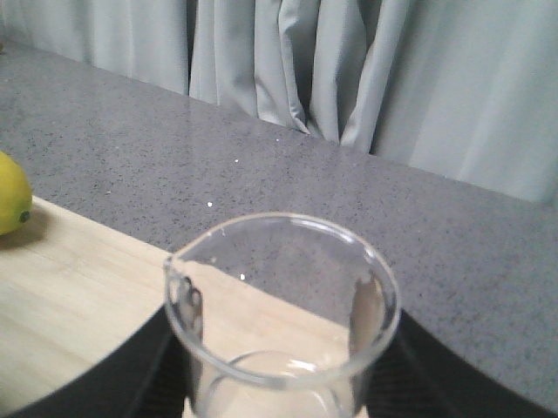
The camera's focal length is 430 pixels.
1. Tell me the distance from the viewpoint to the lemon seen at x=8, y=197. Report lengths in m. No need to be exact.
0.28 m.
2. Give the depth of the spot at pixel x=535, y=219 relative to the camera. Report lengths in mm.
463 mm.
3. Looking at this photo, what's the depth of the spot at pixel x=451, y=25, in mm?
485 mm.
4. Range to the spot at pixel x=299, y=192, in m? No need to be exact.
0.45 m.
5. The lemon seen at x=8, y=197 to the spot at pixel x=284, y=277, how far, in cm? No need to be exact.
24 cm.
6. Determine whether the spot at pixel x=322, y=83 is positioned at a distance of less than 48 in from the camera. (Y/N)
Y.
